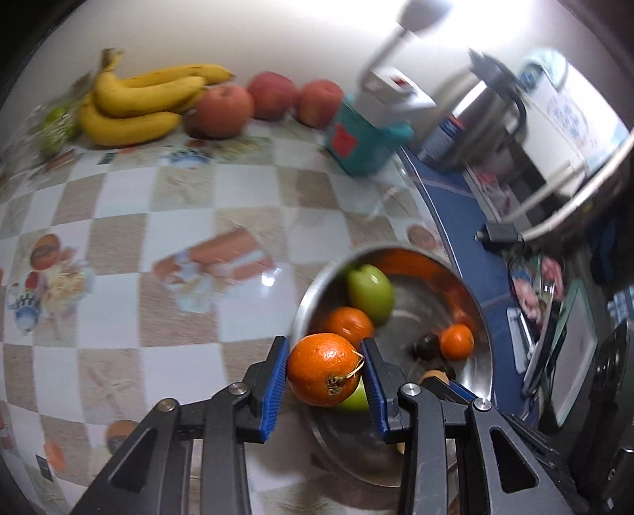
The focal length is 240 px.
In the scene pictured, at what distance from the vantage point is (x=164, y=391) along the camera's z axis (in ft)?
0.45

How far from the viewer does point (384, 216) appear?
0.29m

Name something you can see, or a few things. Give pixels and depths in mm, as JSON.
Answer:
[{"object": "steel bowl", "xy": [312, 293], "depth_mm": 176}, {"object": "steel kettle", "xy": [474, 115], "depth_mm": 296}, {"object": "teal box", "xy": [364, 139], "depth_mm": 244}, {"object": "orange tangerine", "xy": [323, 370], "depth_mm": 102}, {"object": "checkered tablecloth", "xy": [159, 197], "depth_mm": 189}]

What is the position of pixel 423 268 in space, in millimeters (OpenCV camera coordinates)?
(109, -11, 244)

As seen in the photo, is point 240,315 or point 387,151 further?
point 387,151

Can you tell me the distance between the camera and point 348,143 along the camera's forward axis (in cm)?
26.4

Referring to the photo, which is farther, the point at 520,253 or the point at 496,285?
the point at 520,253

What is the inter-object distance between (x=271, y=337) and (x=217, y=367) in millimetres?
48

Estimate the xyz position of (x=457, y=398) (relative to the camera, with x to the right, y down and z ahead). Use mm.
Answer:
(83, 72, 118)

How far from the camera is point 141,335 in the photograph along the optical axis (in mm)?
145

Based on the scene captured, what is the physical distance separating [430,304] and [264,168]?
0.24 meters

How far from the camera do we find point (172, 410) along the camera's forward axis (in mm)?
61

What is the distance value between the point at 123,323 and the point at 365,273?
0.20 meters

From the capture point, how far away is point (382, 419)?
6.5 centimetres

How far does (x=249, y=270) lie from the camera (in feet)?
0.65

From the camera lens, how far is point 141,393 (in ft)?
0.42

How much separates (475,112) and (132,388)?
0.58 metres

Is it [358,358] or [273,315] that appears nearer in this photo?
[358,358]
